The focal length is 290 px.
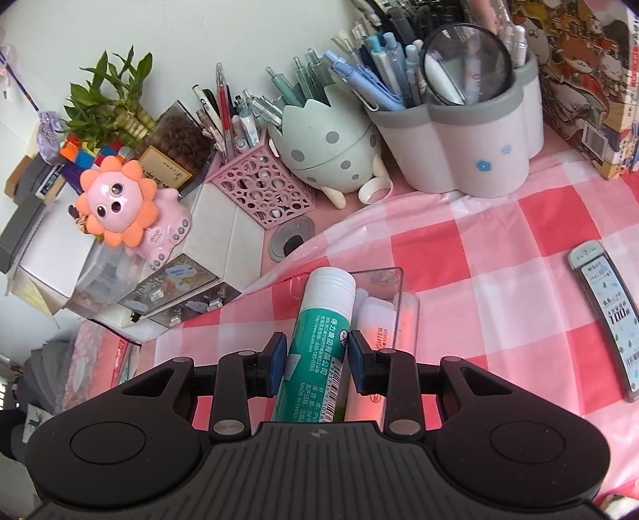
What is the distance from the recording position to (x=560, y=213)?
0.539 ft

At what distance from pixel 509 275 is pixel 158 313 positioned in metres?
0.34

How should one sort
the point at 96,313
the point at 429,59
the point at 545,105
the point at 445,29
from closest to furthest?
the point at 445,29
the point at 429,59
the point at 545,105
the point at 96,313

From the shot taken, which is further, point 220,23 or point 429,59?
point 220,23

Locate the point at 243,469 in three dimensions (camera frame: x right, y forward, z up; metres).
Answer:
(-0.014, 0.044, -0.036)

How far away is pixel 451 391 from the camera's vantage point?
7.1cm

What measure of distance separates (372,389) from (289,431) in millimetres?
52

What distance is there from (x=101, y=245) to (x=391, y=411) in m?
0.28

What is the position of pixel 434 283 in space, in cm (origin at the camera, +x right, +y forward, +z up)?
(8.2, 20.0, -0.9)

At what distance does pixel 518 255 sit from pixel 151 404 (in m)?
0.22

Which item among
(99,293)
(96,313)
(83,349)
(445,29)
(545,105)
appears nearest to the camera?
(445,29)

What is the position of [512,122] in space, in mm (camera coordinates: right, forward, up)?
(124, 144, 95)

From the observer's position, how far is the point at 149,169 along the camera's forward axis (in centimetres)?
24.7

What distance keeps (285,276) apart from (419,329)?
0.12 m

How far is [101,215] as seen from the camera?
0.19m

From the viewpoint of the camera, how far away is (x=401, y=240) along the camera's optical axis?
22.9cm

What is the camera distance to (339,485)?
4.1 centimetres

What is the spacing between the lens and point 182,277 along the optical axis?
251 millimetres

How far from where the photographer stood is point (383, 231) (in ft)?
0.78

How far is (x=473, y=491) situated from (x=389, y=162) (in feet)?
0.90

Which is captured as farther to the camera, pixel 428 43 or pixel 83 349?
pixel 83 349

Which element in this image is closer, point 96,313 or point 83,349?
point 96,313

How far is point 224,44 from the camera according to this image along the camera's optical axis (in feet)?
0.70
